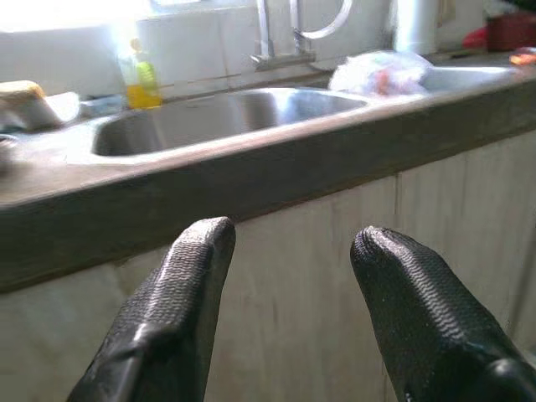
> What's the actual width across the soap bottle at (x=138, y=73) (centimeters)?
Around 7 cm, I'd say.
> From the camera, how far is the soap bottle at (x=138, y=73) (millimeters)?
Looks like 747 mm.
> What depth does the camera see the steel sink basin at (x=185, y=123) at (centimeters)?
82 cm, roughly.
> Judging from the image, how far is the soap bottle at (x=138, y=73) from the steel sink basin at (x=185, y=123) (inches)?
The distance is about 6 in.
